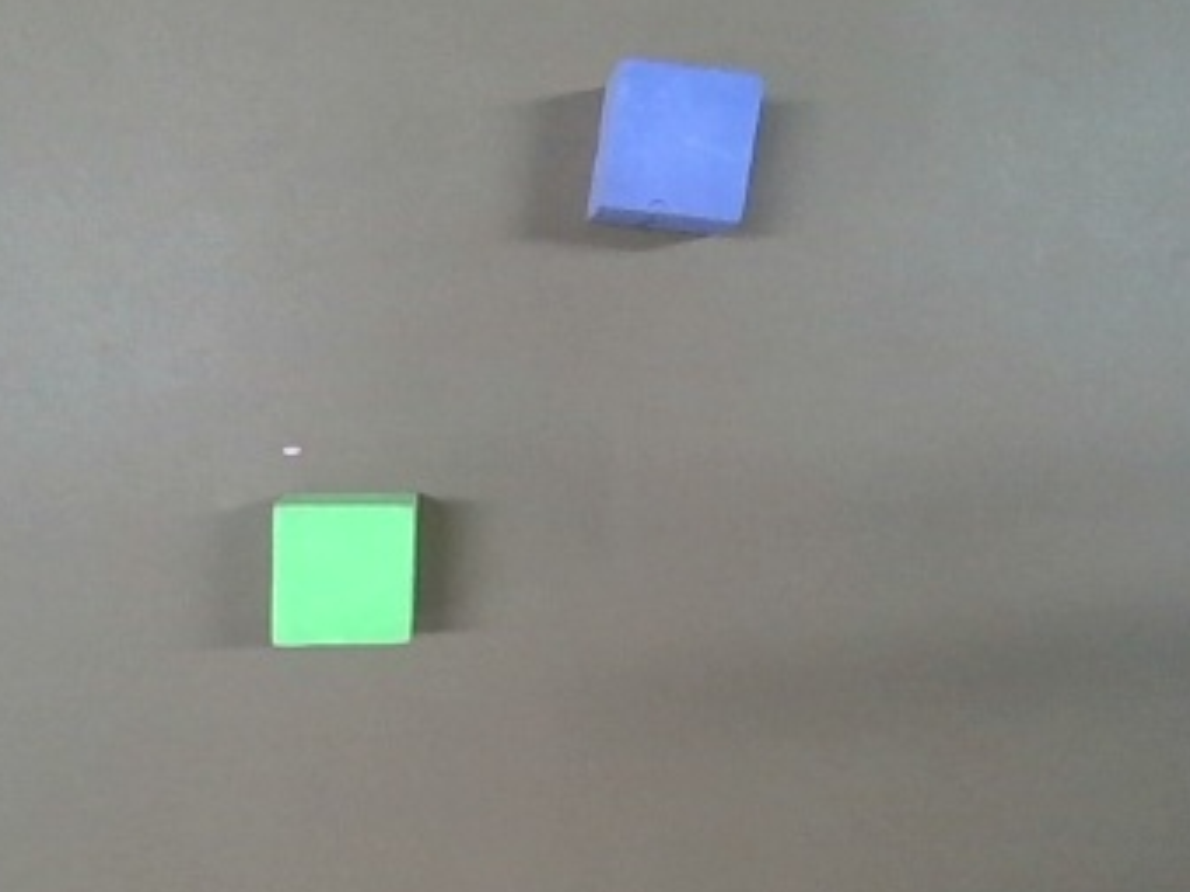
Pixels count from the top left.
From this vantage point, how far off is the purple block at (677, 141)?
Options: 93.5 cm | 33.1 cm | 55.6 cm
55.6 cm

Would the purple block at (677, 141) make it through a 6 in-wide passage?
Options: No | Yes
Yes

